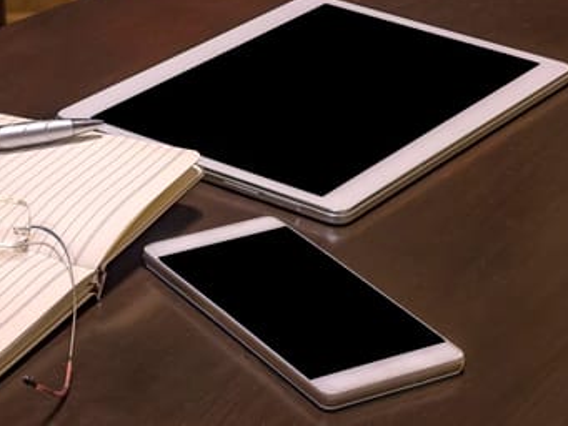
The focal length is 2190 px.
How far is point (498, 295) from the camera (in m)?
0.93
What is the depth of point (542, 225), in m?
0.98
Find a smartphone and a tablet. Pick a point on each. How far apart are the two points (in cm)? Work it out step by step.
Smartphone: at (303, 310), depth: about 89.7 cm
Tablet: at (325, 104), depth: about 107.1 cm
Gap in the image plane: about 8.9 cm
Depth gap = 107.1 - 89.7 = 17.4 cm
Straight-line distance = sqrt(gap in the image plane^2 + depth gap^2) = sqrt(8.9^2 + 17.4^2) = 19.5 cm
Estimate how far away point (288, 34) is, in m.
1.15
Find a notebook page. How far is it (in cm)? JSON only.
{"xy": [32, 177], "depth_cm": 97.6}
